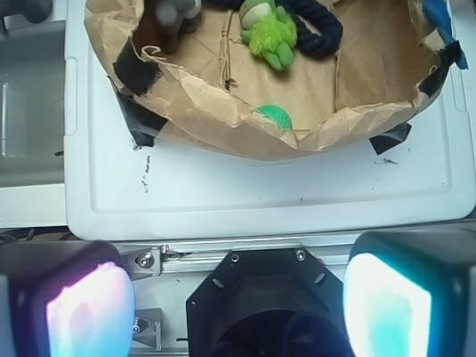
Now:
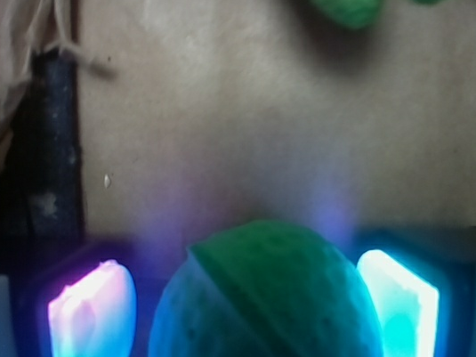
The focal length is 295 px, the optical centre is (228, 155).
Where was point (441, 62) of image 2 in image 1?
[305, 76]
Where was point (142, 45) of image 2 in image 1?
[242, 80]
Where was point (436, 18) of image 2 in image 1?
[302, 68]
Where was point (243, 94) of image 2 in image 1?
[263, 87]
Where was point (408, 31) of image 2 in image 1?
[296, 71]
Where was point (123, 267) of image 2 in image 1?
on the gripper
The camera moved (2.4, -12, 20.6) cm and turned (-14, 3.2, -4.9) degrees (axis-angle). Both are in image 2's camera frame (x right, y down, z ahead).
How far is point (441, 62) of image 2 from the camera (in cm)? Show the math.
In image 1: (305, 76)
Lens distortion: too large to triangulate
Estimated depth ≈ 5.8 cm
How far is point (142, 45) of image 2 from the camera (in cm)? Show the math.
In image 1: (242, 80)
Lens distortion: small
Corrected for the turn = (242, 80) rotated by (14, -3.2, 4.9) degrees = (236, -2)
Disparity in x = 236 − 142 = 94 px
Pixels from centre = 236 − 228 = 8 px
Depth = (focal length × move right − pixels from centre × move ahead) ÷ disparity = (295 × 2.4 − 8 × 20.6) ÷ 94 = (708 − 164.8) ÷ 94 = 543.2 ÷ 94 = 5.8 cm
